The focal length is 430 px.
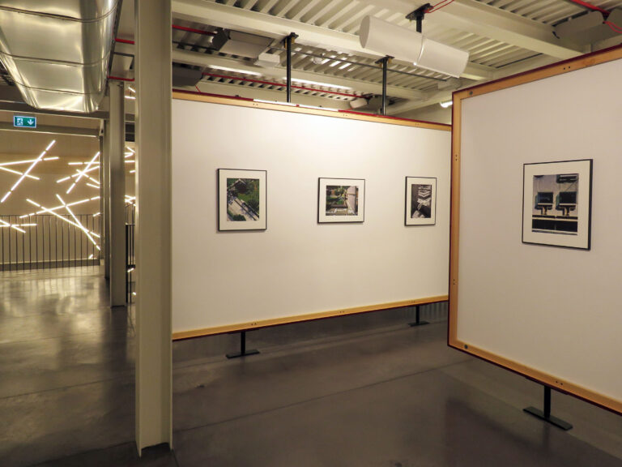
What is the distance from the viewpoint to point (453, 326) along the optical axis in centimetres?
418

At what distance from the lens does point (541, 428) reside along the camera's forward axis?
3516 mm

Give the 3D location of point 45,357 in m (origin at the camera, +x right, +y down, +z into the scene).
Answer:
(-3.12, 1.45, 5.05)

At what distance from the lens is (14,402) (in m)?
3.90

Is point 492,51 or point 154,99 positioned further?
point 492,51

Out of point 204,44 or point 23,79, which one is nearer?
point 23,79

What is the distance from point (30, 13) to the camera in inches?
126

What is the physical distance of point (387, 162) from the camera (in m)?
5.93

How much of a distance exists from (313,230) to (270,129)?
53.0 inches

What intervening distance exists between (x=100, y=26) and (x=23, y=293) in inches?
273

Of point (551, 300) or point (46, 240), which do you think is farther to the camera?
point (46, 240)

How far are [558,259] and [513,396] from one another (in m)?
1.58

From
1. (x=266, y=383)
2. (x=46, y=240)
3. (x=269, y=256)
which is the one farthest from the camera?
(x=46, y=240)

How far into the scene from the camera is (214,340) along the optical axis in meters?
5.71

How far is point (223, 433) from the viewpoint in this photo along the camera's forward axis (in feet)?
11.2

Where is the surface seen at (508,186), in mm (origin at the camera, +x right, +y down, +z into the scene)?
(1688, -399, 3678)

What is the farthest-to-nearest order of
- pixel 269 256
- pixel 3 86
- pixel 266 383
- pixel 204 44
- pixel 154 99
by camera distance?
pixel 3 86 → pixel 204 44 → pixel 269 256 → pixel 266 383 → pixel 154 99

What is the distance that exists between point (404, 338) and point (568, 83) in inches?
146

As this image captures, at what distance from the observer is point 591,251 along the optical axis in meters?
3.09

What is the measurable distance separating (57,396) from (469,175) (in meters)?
4.38

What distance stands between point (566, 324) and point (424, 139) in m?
3.61

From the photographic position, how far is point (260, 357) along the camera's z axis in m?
5.10

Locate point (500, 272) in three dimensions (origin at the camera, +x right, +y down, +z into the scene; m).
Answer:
(1.66, 0.34, 3.76)
